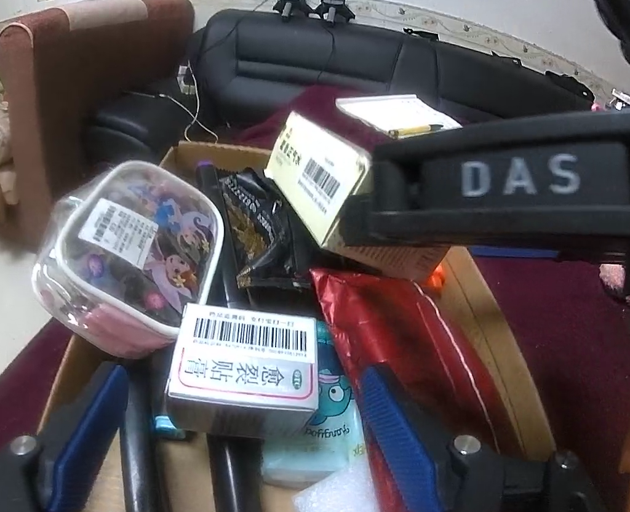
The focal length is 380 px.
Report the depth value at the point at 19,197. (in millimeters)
roughly 1048 mm

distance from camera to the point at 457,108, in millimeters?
roughly 1344 mm

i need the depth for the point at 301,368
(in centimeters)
roughly 11.4 cm

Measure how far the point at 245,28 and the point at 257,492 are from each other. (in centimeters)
roughly 159.8 cm

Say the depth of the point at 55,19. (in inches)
roughly 29.4 in

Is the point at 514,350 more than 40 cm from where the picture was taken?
no

